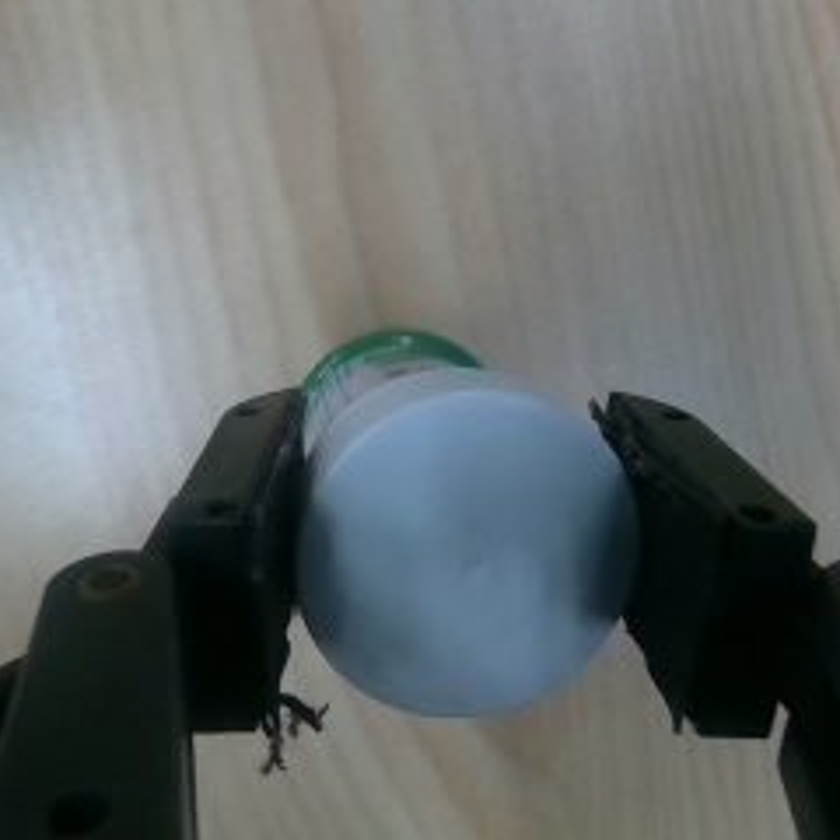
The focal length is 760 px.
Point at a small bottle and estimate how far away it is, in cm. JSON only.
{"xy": [467, 523], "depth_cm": 8.1}
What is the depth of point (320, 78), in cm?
14.9
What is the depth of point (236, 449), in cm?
9.0
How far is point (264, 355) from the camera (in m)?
0.160
